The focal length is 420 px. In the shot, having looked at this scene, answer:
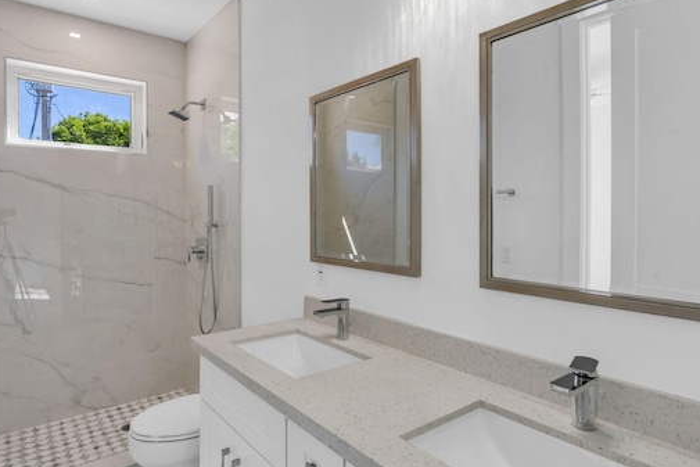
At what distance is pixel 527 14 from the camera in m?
1.16

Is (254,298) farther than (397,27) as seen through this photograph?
Yes

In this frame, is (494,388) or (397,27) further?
(397,27)

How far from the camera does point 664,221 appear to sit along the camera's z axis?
37.6 inches

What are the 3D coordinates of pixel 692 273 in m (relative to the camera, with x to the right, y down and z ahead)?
(0.69, 0.08, 0.92)

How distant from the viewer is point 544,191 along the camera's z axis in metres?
1.14

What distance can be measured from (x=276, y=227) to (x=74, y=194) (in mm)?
1533

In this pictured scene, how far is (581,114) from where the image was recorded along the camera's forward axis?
41.9 inches

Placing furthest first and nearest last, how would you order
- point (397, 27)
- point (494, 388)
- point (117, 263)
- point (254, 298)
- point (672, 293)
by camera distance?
point (117, 263) > point (254, 298) > point (397, 27) > point (494, 388) > point (672, 293)

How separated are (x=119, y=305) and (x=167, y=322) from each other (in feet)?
1.17

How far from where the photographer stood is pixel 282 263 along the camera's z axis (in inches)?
80.9

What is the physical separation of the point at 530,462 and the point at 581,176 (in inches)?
26.6

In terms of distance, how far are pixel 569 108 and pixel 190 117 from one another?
2537mm

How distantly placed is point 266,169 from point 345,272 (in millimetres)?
765

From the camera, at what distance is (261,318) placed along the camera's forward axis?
2.18 m

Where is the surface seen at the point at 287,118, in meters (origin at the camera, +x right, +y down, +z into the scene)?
(-0.30, -0.55, 2.00)

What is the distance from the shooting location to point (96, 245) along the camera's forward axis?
270 cm

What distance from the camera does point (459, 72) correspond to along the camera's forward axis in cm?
130

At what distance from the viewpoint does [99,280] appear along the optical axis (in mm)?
2719

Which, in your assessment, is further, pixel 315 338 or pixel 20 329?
pixel 20 329

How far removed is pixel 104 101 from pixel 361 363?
2.64m

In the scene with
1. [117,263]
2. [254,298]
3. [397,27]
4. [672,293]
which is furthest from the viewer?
[117,263]

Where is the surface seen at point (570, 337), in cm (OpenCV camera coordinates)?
(53, 25, 110)
